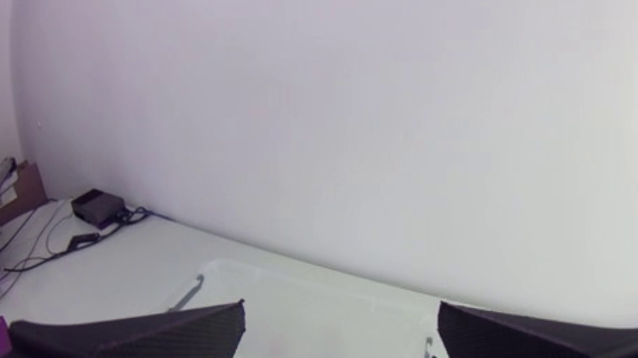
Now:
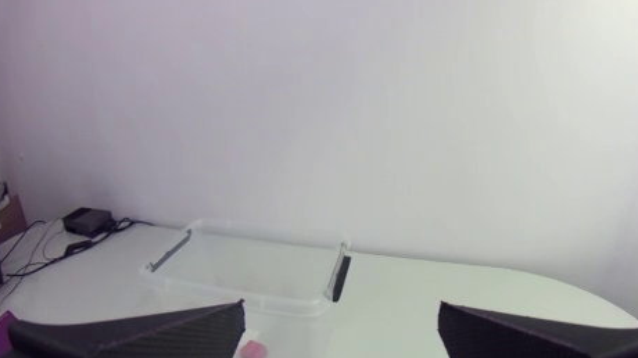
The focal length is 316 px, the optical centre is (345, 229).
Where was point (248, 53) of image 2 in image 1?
[298, 17]
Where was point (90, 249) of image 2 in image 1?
[97, 244]
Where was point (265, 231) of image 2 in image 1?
[310, 291]
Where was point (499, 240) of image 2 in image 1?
[588, 298]
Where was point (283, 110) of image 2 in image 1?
[343, 100]
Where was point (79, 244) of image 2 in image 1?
[86, 237]
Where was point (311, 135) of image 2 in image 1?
[380, 139]
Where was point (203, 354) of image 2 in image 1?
on the gripper
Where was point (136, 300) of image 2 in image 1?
hidden
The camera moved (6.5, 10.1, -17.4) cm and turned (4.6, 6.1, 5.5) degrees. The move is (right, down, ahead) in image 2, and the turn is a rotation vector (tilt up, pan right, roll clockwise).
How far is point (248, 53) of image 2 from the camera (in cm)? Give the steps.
Same point in image 1: (298, 17)
Lens distortion: too large to triangulate
Depth by eye ≈ 58.8 cm
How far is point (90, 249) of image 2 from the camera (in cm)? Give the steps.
Same point in image 1: (97, 244)
Lens distortion: too large to triangulate
Depth by eye ≈ 76.3 cm
